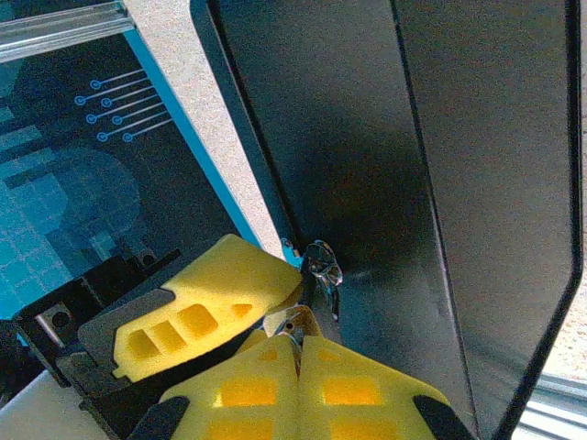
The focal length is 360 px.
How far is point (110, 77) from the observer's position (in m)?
0.680

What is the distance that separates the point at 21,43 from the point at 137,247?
0.391 m

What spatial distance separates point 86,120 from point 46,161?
102 mm

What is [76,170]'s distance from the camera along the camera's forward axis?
634 mm

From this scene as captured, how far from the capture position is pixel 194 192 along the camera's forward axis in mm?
735

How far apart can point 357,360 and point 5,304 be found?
2.253 ft

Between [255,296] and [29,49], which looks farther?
[29,49]

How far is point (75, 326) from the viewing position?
0.457ft

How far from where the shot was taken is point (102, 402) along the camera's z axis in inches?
5.09

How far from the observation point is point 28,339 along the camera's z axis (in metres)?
0.132

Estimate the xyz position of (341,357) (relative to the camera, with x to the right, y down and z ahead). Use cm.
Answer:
(1.0, 2.9, 7.8)

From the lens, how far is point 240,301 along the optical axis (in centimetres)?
10.5

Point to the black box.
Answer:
[413,183]

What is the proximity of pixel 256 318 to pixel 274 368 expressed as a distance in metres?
0.034

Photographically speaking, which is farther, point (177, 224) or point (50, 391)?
point (177, 224)

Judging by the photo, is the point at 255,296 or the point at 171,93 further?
the point at 171,93

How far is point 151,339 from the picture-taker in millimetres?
113

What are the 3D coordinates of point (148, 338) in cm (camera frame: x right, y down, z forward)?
(-4.9, 3.9, 12.0)
